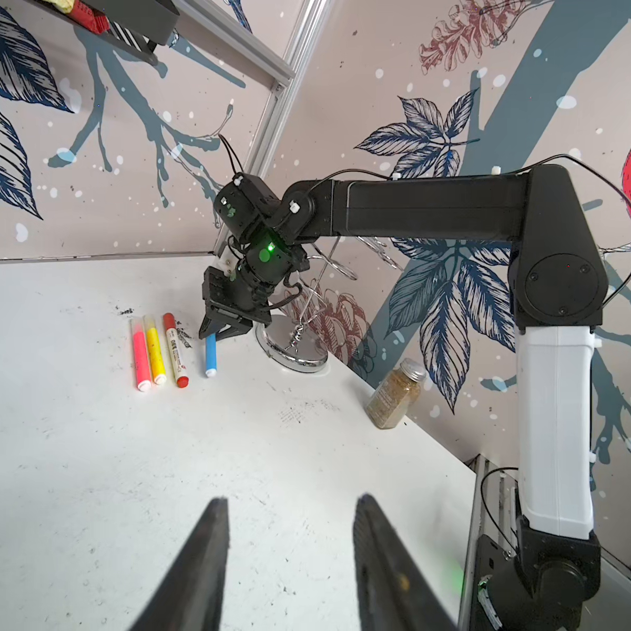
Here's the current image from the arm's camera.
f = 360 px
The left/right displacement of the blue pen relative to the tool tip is 11.8 centimeters left.
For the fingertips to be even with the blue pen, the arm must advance 38.3 centimeters.
